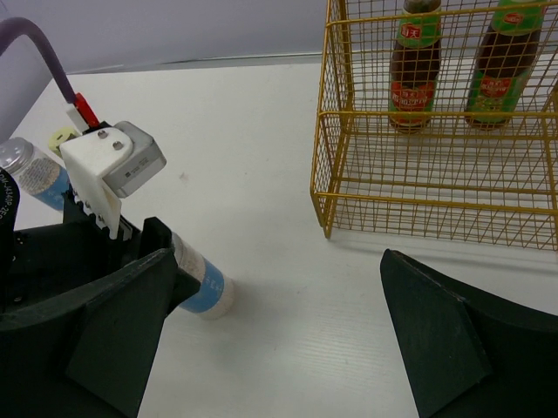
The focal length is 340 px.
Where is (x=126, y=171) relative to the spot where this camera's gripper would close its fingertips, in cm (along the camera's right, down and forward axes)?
(-9.7, -4.4, 7.3)

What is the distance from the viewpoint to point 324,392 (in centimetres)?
35.3

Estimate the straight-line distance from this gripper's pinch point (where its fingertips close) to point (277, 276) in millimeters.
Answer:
288

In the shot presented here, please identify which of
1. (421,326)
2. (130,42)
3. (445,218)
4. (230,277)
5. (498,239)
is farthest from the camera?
(130,42)

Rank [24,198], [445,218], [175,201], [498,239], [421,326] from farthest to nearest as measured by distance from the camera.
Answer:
1. [24,198]
2. [175,201]
3. [445,218]
4. [498,239]
5. [421,326]

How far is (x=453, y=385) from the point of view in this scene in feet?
0.279

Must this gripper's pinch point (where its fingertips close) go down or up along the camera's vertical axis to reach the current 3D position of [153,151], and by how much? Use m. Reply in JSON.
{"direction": "up", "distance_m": 0.059}

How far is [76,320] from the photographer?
0.080 metres

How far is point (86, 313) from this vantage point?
84mm

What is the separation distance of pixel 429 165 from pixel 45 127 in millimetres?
753

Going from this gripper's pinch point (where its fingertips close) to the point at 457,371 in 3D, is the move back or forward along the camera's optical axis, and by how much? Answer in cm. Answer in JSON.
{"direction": "back", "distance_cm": 6.6}

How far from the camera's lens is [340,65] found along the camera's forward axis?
0.402 metres

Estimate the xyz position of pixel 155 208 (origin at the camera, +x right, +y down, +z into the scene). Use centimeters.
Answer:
(-18.8, 0.1, 53.5)

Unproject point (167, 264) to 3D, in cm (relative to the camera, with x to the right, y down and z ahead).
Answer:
(-4.5, 2.3, 14.2)

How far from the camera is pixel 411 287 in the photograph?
11.2 centimetres

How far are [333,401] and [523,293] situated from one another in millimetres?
226

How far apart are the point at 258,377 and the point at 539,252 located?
33.4cm

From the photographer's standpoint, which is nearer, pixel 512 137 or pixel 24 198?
pixel 512 137

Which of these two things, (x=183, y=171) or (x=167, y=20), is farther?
(x=167, y=20)

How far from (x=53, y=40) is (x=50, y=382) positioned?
938 millimetres

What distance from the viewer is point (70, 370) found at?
0.078 m

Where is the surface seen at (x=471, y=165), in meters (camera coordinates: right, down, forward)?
(0.249, -0.053, 0.434)

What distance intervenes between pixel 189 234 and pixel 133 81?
1.396ft

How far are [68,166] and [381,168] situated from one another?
0.368 meters

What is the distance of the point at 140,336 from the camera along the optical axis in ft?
0.378

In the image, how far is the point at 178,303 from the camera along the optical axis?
31.8 centimetres

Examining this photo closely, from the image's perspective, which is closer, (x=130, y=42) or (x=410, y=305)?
(x=410, y=305)
